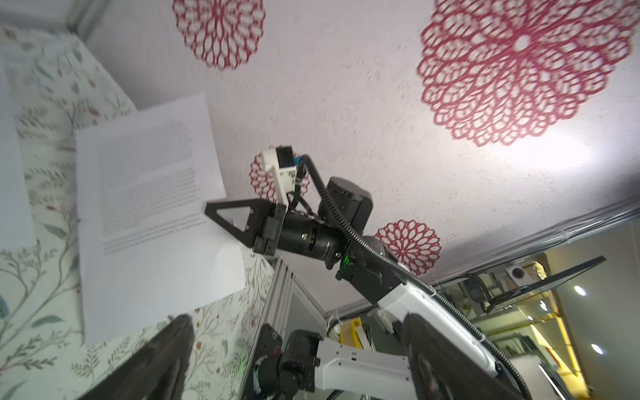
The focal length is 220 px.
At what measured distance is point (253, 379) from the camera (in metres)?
0.45

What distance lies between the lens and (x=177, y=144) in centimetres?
34.0

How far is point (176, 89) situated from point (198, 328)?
522 mm

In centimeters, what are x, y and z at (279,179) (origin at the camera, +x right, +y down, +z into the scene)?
(-3.1, -2.6, 32.0)

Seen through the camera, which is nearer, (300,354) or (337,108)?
(300,354)

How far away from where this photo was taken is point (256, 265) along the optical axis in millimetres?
632

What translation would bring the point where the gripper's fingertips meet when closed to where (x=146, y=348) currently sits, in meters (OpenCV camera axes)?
(-0.049, -0.005, -0.022)

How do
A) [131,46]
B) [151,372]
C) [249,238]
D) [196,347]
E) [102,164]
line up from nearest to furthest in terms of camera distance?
[151,372]
[249,238]
[102,164]
[196,347]
[131,46]

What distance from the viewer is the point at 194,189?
12.75 inches

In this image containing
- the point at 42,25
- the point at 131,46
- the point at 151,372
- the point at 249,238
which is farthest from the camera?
the point at 131,46

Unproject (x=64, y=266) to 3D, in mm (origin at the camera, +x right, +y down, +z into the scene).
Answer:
(-319, 86, 301)

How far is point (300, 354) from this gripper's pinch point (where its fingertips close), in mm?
377

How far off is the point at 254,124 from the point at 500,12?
542mm

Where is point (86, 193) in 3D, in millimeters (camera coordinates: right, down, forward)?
(-314, -7, 327)

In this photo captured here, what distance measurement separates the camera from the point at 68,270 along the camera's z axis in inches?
11.96

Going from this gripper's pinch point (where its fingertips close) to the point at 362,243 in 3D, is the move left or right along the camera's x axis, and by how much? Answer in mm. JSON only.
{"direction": "right", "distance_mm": 85}

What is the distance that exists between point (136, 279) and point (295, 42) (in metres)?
0.51

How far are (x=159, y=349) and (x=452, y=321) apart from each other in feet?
1.22

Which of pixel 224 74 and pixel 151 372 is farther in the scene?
pixel 224 74

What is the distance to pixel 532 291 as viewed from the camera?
1.667 ft

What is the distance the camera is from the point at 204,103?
0.36m

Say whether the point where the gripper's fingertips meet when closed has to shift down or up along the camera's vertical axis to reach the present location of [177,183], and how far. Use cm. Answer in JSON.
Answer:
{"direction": "up", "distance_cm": 7.2}

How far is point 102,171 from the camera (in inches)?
13.18

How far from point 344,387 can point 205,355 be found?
25.2cm

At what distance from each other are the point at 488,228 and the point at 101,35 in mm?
1084

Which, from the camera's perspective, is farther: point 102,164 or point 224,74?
point 224,74

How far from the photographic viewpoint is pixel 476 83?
472 mm
